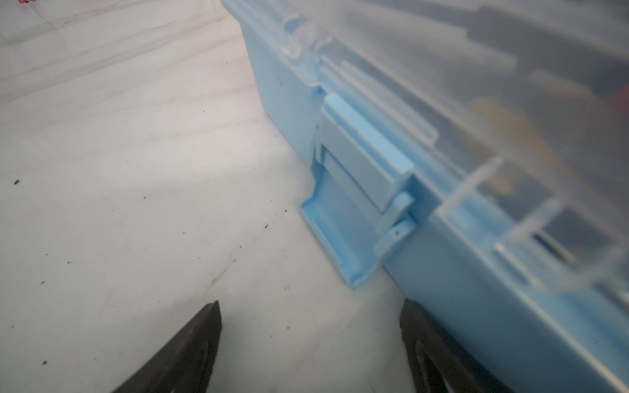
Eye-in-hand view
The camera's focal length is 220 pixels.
How far am I from the side latch seen at <360, 170>, measured at the fingertips in centimetres? -> Around 6.5 cm, I'd say.
